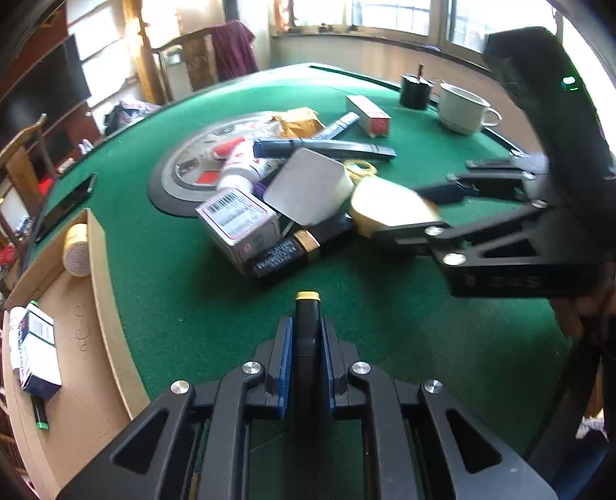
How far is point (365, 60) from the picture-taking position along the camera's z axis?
0.972 m

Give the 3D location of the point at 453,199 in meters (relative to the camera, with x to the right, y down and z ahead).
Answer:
(0.106, -0.043, 0.143)

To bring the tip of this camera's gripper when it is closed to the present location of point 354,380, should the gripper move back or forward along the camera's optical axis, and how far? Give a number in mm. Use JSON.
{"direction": "back", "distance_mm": 58}

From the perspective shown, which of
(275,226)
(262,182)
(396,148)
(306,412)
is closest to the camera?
(306,412)

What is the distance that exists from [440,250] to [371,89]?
458 millimetres

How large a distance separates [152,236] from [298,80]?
1.613 feet

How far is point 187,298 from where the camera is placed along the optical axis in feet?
0.467

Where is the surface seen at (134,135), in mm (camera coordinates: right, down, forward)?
(-364, -266, 353)

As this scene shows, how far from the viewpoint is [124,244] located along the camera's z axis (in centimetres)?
17.5

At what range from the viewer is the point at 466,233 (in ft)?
0.299

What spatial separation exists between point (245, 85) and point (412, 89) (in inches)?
14.99

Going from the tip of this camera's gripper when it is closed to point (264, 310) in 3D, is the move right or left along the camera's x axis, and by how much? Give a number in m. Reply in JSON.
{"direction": "left", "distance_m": 0.024}

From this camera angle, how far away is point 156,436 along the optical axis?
4.5cm

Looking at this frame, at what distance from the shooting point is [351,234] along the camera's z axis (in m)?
0.157

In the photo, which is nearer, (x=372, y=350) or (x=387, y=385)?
(x=387, y=385)

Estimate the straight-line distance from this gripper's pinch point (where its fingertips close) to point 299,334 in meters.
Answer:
0.020

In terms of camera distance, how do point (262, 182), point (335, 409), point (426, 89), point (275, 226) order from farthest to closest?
point (426, 89) → point (262, 182) → point (275, 226) → point (335, 409)

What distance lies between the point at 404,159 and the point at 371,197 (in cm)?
11.4

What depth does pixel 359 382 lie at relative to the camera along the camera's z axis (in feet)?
0.233

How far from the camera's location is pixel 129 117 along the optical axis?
3.470 feet

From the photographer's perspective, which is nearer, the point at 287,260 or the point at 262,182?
the point at 287,260

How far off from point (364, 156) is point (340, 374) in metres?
0.188

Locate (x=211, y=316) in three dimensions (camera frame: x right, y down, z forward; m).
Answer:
(-0.058, 0.035, 0.135)

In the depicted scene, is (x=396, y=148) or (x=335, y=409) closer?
(x=335, y=409)

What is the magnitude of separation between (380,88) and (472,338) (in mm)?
506

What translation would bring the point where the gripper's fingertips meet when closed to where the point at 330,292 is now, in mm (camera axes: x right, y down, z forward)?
(15, -15, 10)

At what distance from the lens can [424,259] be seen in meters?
0.150
